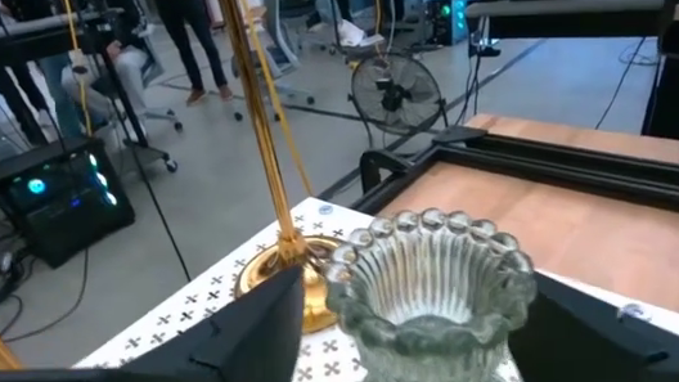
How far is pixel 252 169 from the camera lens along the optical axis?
8.496 feet

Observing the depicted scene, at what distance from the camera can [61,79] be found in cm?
236.3

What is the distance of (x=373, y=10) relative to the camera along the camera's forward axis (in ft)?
14.16

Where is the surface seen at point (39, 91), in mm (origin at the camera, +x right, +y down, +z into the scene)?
(-1637, -540, 2340)

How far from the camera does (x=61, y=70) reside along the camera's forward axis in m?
2.35

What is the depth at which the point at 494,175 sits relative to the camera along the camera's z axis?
1.718 ft

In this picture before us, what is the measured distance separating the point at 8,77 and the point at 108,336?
5.184ft

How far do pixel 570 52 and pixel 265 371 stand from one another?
423.6 cm

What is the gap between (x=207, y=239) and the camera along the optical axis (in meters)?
2.01

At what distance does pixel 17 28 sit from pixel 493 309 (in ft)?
8.92

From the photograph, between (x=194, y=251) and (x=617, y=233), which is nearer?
(x=617, y=233)

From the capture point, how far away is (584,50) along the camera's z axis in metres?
3.55

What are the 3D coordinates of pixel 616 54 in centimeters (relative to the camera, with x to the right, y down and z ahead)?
(228.3, -112.3, 333.4)

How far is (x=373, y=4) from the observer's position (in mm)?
4291

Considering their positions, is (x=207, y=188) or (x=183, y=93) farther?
(x=183, y=93)

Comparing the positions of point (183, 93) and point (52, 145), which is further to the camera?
point (183, 93)

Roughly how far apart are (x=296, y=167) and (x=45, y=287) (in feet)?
4.37

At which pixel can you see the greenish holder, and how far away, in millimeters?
(425, 315), 100 millimeters
